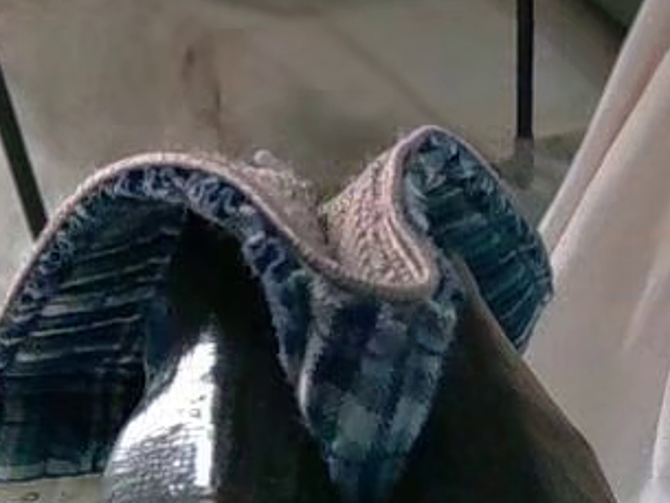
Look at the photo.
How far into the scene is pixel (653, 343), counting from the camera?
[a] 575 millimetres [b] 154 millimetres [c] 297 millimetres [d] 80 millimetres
a
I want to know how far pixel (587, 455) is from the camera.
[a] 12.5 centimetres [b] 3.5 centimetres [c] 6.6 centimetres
c
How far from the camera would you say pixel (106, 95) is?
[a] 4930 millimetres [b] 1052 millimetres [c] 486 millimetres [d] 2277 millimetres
b
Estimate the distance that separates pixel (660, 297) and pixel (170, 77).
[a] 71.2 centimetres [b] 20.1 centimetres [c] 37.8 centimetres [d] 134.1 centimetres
a
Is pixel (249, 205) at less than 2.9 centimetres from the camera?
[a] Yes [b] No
b
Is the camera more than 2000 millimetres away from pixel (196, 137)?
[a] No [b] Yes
a
